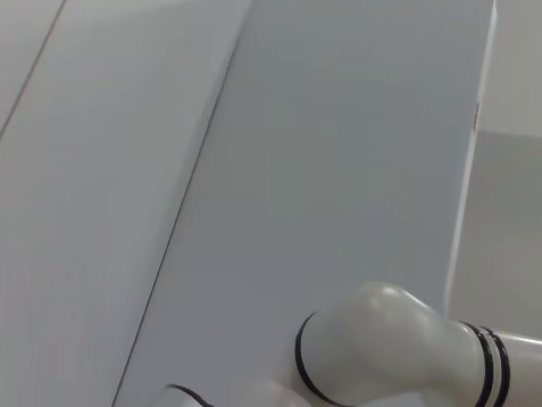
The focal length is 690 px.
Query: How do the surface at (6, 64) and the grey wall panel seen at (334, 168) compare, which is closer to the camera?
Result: The surface at (6, 64) is nearer the lens.
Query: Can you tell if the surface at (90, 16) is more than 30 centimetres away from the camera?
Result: Yes
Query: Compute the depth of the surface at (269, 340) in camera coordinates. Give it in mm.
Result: I'd estimate 884 millimetres.
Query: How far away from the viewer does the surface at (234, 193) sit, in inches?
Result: The depth is 38.4 inches.
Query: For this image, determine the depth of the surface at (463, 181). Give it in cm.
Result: I'd estimate 91.2 centimetres.
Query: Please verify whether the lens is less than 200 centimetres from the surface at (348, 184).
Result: Yes
